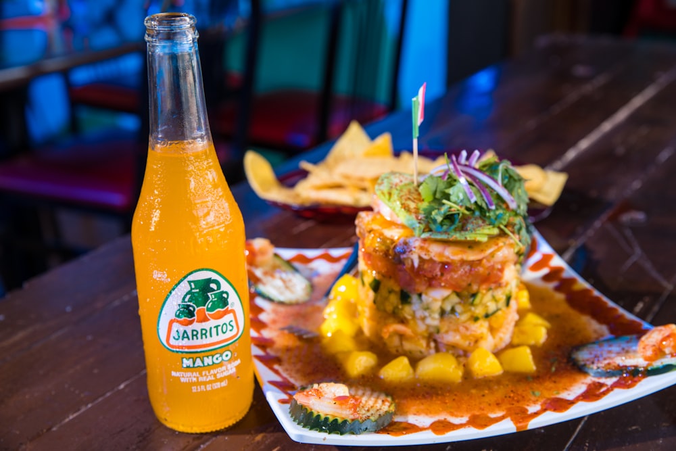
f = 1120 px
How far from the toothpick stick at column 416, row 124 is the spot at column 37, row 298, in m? 0.324 metres
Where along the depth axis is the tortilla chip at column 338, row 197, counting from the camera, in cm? 95.9 centimetres
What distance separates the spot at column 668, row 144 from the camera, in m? 1.196 metres
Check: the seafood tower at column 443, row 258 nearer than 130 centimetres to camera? yes
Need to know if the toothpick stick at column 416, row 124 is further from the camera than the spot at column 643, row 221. no
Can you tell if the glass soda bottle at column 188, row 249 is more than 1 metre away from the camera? no
